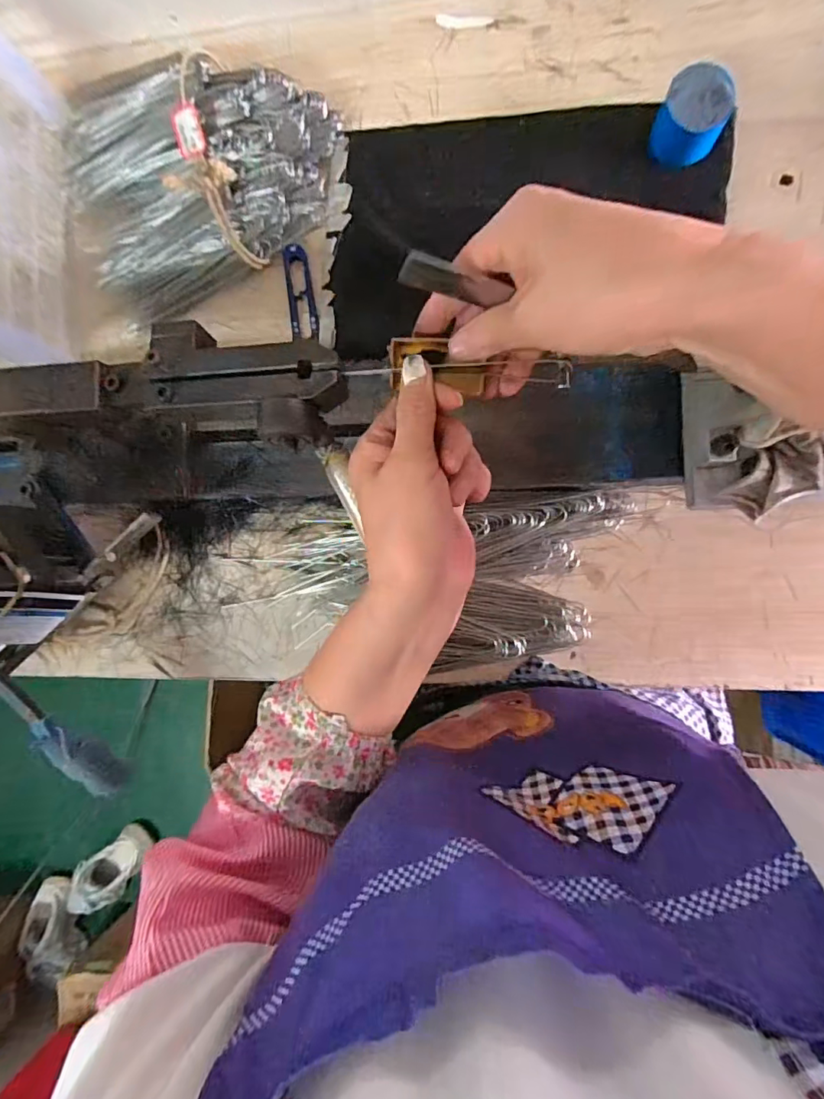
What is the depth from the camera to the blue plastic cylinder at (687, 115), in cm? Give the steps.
Opposite edges: (718, 64), (669, 168)
Actual size across the view ~ 8.8 cm
Apparent size = sqrt((718 - 669)**2 + (168 - 64)**2) = 115 px
Focal length ~ 500 px
Depth = focal length * actual size / apparent size = 500 * 8.8 / 115 = 38.3 cm
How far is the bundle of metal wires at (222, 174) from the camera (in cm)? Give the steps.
Opposite edges: (69, 190), (346, 190)
Actual size across the view ~ 24.3 cm
Apparent size = 346 - 69 = 277 px
Depth = focal length * actual size / apparent size = 500 * 24.3 / 277 = 43.9 cm
